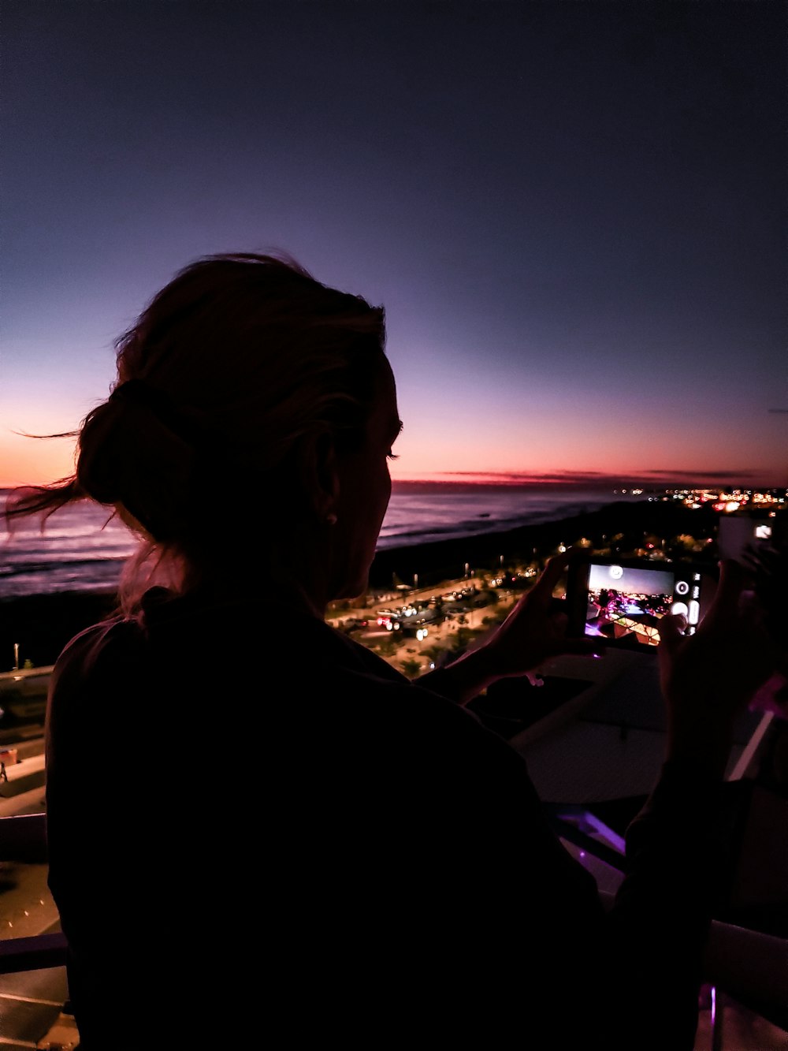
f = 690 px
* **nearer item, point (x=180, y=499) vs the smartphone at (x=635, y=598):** point (x=180, y=499)
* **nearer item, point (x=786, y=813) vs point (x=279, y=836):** point (x=279, y=836)
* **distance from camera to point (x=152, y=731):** 30.7 cm
